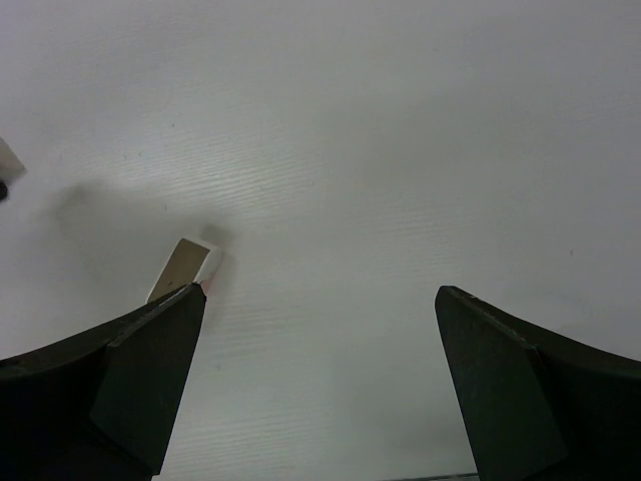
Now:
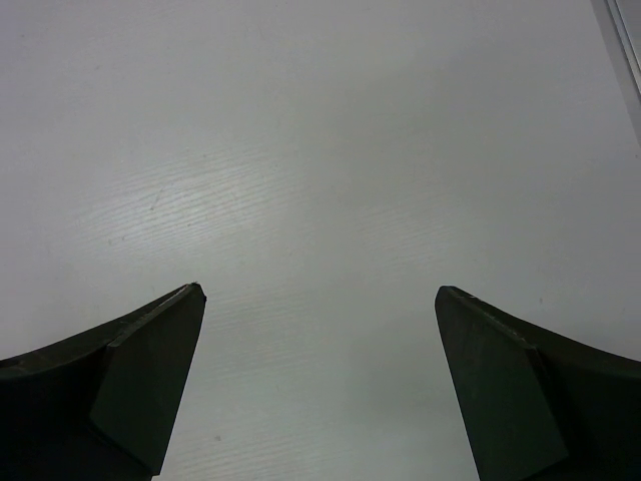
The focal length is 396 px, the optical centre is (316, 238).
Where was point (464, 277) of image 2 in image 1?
[494, 222]
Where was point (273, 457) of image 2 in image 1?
[274, 392]
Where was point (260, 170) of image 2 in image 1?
[291, 95]
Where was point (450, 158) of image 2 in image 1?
[491, 99]
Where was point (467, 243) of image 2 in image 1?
[500, 187]
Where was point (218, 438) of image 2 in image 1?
[218, 367]
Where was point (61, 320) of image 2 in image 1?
[66, 231]
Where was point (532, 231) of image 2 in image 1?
[570, 182]
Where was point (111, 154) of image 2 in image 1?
[136, 66]
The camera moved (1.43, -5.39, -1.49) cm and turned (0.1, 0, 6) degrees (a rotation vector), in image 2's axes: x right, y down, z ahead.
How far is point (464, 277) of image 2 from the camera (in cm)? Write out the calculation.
Same point in image 1: (494, 222)
Lens distortion: small
With the camera's turn undone = (494, 222) rotated by (-0.1, 0, -6) degrees = (491, 204)
Shift in y = 204 − 277 = -73 px
Pixels from centre = 204 − 238 = -34 px
Depth = (focal length × move down − pixels from centre × move ahead) ÷ shift = (396 × (-5.39) − (-34) × (-1.49)) ÷ (-73) = (-2134.44 − 50.66) ÷ (-73) = -2185.1 ÷ (-73) = 29.9 cm
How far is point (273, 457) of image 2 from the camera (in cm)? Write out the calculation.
Same point in image 1: (274, 392)
Lens distortion: small
With the camera's turn undone = (274, 392) rotated by (-0.1, 0, -6) degrees = (290, 396)
Shift in y = 396 − 457 = -61 px
Pixels from centre = 396 − 238 = 158 px
Depth = (focal length × move down − pixels from centre × move ahead) ÷ shift = (396 × (-5.39) − 158 × (-1.49)) ÷ (-61) = (-2134.44 − (-235.42)) ÷ (-61) = -1899.02 ÷ (-61) = 31.1 cm
